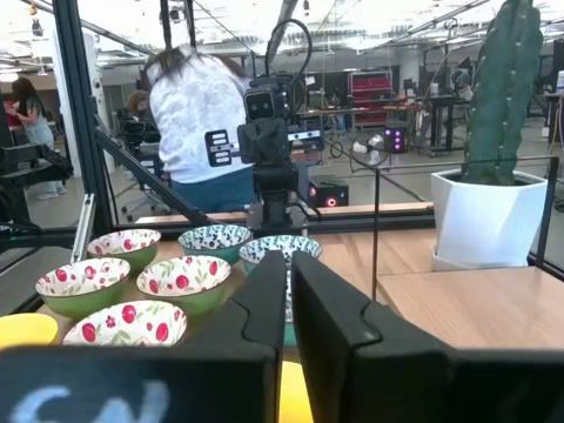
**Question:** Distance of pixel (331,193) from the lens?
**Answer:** Roughly 276.7 cm.

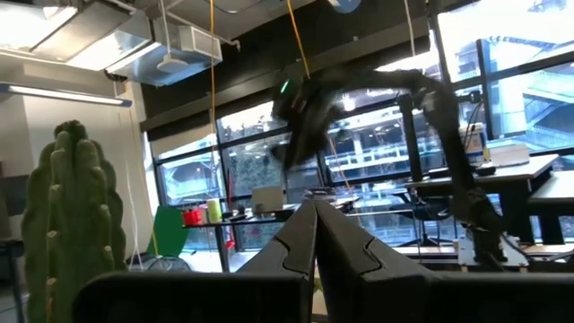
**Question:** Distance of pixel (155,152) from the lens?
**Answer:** Roughly 420.6 cm.

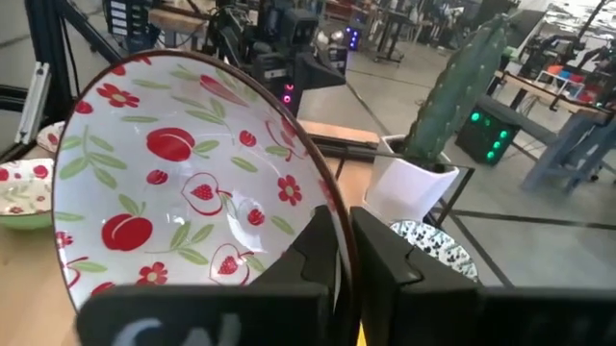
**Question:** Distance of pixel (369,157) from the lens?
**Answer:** Roughly 83.6 cm.

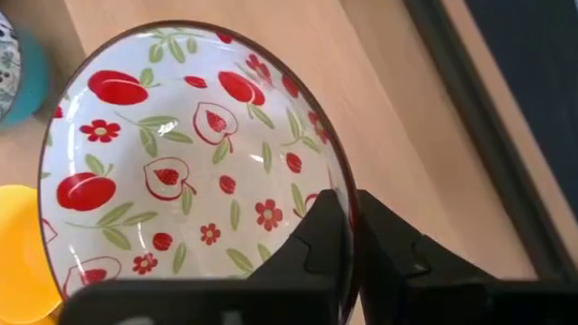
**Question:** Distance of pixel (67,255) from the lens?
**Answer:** Roughly 13.7 cm.

